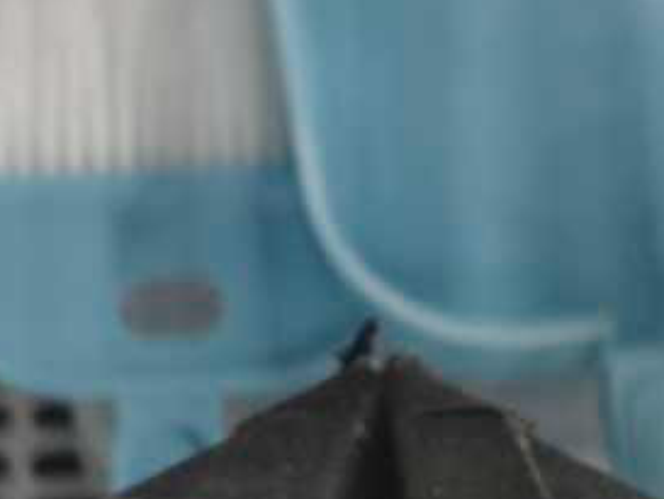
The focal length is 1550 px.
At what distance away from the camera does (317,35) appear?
390 millimetres

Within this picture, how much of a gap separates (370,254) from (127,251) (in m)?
0.06

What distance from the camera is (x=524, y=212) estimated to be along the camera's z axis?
14.79 inches

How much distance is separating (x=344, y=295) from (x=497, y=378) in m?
0.04

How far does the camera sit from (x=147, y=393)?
357 mm

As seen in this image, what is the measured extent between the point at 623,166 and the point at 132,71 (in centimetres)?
12.5

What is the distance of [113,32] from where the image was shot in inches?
15.76

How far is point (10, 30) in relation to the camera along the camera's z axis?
40.3 centimetres

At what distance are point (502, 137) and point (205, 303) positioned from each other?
0.276 ft

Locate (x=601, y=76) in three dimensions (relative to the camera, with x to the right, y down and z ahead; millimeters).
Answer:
(68, -43, 389)

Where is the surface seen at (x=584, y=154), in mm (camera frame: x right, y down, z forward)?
(62, -23, 381)

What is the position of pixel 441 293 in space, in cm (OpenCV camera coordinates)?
(2.6, 1.0, 36.4)

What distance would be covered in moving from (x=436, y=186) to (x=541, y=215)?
2.6 centimetres

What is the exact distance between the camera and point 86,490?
0.41m

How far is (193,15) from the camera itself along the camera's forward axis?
0.40 meters

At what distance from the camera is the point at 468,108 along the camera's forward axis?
0.39m

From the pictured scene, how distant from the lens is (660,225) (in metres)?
0.37

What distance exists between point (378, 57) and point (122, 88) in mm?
64
